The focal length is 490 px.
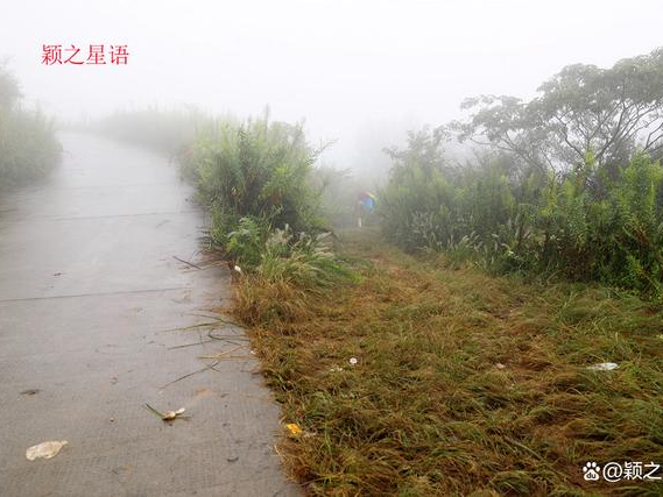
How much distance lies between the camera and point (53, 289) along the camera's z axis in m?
3.78

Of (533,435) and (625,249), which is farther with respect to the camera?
(625,249)

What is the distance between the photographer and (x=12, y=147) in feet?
31.1

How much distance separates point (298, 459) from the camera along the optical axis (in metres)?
1.85

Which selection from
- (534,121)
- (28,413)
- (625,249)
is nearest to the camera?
(28,413)

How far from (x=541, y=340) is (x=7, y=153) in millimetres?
9916

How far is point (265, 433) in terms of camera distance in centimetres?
204

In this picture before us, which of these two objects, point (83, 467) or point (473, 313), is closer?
point (83, 467)

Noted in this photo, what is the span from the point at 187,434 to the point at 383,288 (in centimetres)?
215

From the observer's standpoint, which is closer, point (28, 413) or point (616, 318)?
point (28, 413)

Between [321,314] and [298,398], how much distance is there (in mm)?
1055

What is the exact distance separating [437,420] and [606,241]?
8.12 feet

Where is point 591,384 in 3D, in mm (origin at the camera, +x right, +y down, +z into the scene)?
(1228, 644, 2267)

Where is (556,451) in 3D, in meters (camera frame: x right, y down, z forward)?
(0.87, 0.78, 1.86)

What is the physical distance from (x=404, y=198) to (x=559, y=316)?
4.47 meters

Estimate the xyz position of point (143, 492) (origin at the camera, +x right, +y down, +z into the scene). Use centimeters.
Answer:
(-66, 86, 172)

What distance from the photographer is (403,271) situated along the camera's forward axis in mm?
4789

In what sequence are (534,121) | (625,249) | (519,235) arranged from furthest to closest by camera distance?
(534,121), (519,235), (625,249)

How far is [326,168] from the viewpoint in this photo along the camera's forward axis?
42.2 feet

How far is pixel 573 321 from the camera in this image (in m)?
3.07

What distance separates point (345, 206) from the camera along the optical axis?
1144 centimetres

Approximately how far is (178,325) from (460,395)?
71.0 inches

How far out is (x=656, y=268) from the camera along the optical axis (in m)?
3.31
